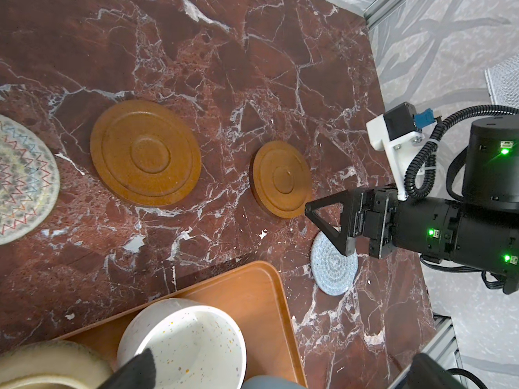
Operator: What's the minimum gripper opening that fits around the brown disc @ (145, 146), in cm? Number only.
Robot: 10.6
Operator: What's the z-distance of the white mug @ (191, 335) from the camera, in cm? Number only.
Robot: 28.3
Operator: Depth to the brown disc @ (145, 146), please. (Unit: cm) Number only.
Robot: 28.6
